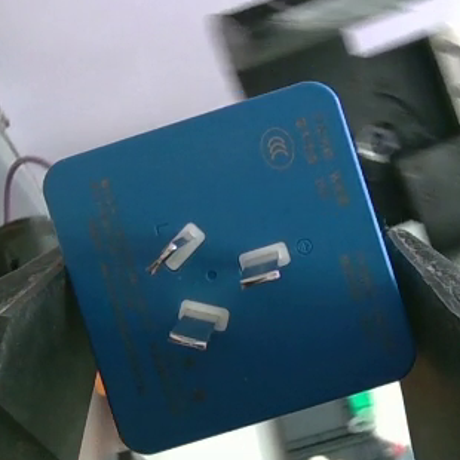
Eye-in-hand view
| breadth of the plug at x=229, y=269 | 5.8 centimeters |
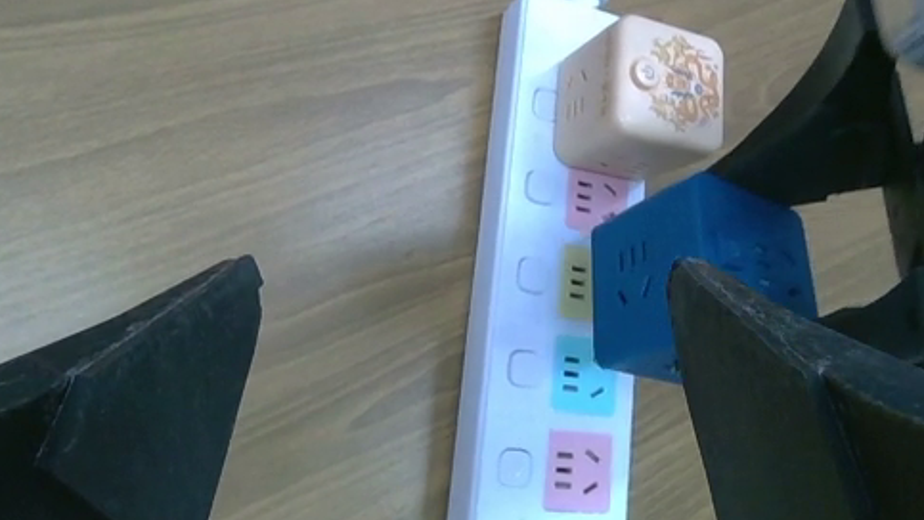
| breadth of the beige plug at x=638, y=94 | 7.5 centimeters |
